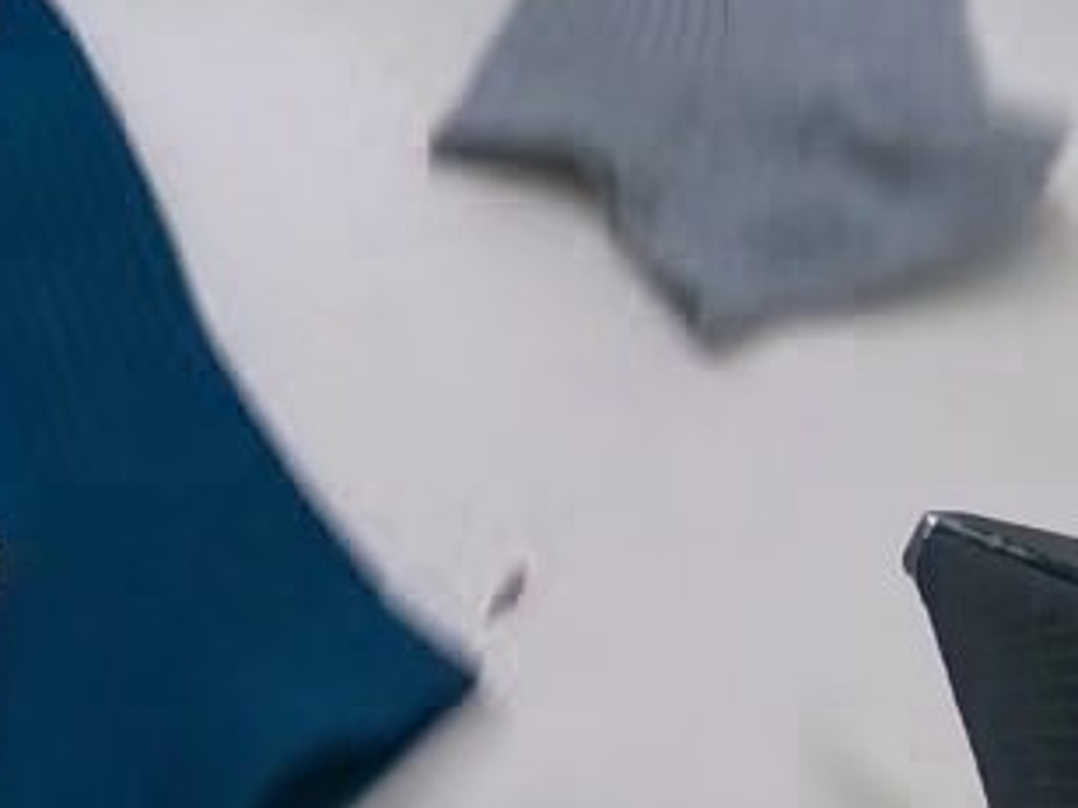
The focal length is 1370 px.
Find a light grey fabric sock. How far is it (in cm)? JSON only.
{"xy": [750, 68], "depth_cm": 22.5}
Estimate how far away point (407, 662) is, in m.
0.169
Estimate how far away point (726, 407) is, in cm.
19.3
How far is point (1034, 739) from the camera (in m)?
0.087
